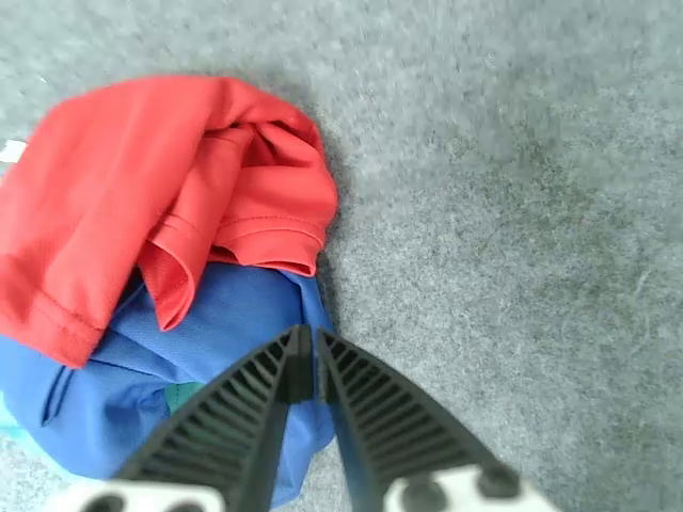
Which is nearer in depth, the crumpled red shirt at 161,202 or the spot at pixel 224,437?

the spot at pixel 224,437

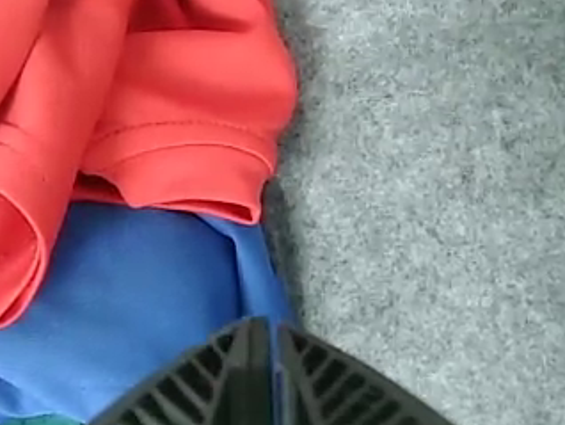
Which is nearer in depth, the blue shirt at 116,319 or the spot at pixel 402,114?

the blue shirt at 116,319

